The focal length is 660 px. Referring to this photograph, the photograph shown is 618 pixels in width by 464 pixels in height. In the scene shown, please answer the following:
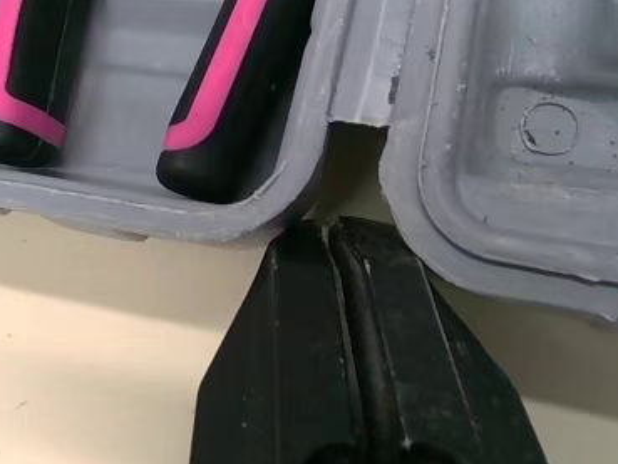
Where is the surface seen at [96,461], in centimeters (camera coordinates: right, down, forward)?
(-3.2, 3.4, 10.1)

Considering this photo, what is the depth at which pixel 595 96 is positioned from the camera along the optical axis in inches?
3.65

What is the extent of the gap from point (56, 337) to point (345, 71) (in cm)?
6.3

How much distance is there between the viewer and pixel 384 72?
0.272 feet

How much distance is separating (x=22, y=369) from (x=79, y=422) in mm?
13

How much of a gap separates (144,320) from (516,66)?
0.07 m

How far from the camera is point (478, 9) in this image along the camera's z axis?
0.268ft

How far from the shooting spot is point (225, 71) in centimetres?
8.8

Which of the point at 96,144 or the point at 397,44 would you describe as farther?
the point at 96,144

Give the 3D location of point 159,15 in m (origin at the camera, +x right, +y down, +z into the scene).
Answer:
(-0.025, -0.036, 0.108)

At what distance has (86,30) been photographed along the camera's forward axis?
109 millimetres

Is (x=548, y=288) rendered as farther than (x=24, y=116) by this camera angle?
No

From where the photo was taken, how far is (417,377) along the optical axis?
0.219ft

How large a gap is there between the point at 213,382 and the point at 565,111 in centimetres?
6.1

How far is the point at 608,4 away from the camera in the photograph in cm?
8.9

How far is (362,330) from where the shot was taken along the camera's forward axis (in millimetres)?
75

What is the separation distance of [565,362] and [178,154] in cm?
5.8

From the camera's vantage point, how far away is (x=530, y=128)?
3.68 inches

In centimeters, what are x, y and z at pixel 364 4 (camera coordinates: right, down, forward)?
(0.8, -3.0, 8.6)

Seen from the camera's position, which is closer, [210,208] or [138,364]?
[210,208]

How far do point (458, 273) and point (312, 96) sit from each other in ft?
0.09
